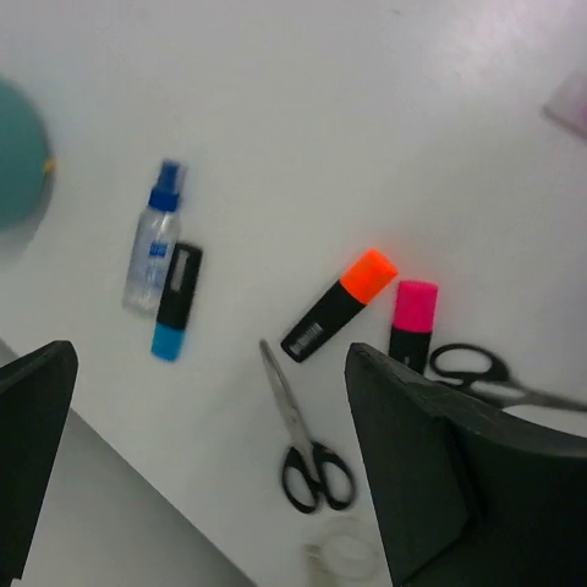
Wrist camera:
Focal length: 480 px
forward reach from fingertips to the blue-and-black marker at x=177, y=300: 16.9 centimetres
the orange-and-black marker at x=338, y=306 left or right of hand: right
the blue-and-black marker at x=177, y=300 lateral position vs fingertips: left by 3.5 centimetres
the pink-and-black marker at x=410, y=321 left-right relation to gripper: right
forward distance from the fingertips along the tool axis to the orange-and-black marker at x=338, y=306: 13.3 centimetres
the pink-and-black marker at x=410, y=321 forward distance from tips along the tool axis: 11.3 centimetres
